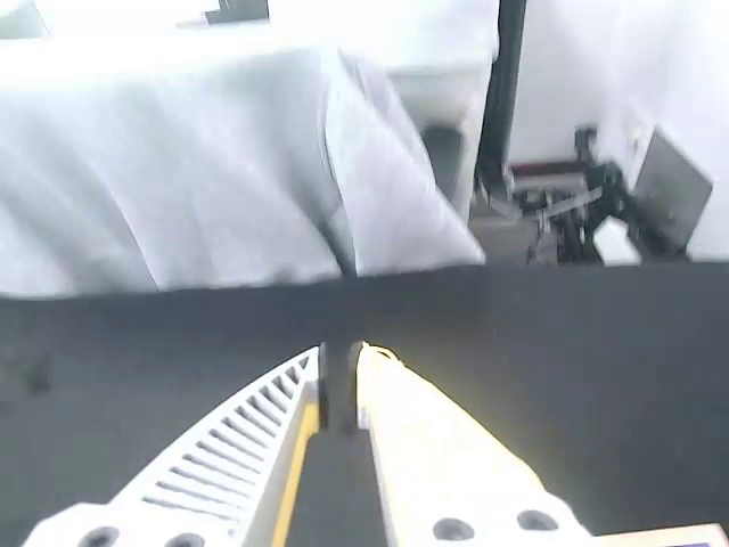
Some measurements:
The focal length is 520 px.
Which of the two, the surface at (x=248, y=38) or the surface at (x=622, y=531), is further from the camera? -> The surface at (x=248, y=38) is the farther one.
Given the surface at (x=112, y=315) and the surface at (x=252, y=402), return the one closer to the camera. -> That would be the surface at (x=252, y=402).
What's the camera depth reading for the surface at (x=335, y=467)? -> Maybe 37.4 centimetres.
Could you estimate how far the surface at (x=419, y=500) is from the camera? -> It's 7.8 centimetres away.
Estimate how far from the lens the surface at (x=547, y=442) is. -> Roughly 36.9 centimetres.
